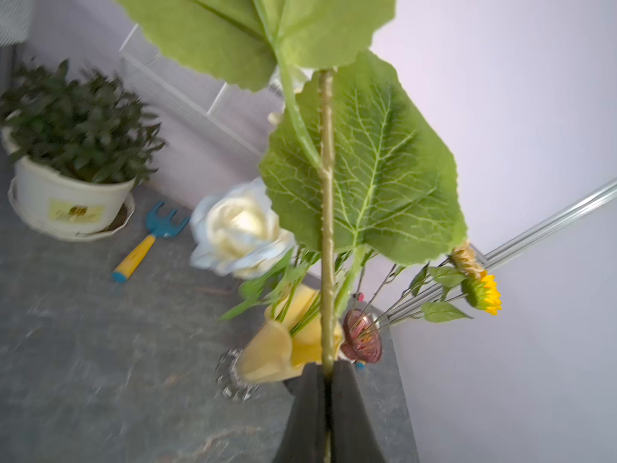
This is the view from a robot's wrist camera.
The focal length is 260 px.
Need the camera-distance difference: the surface at (598, 75) minus the surface at (28, 397).
around 15.1 cm
Check: the surface at (40, 163) nearer than 91 cm to camera?
yes
how much behind the surface at (448, 236) is the surface at (65, 360)
around 29.9 cm
